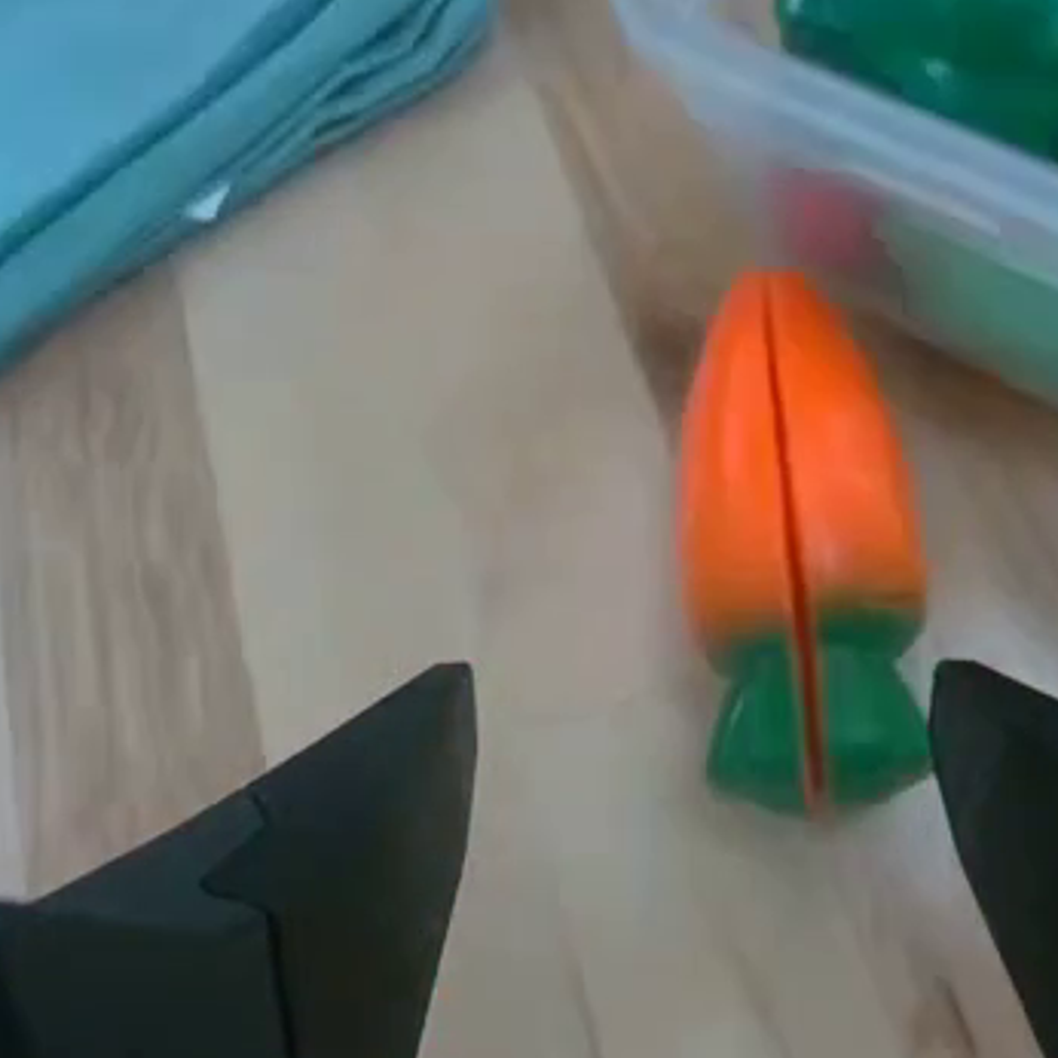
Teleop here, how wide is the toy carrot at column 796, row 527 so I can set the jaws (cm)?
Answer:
Close to 3.4 cm.
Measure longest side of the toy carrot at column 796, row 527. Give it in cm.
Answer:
My estimate is 8.7 cm.
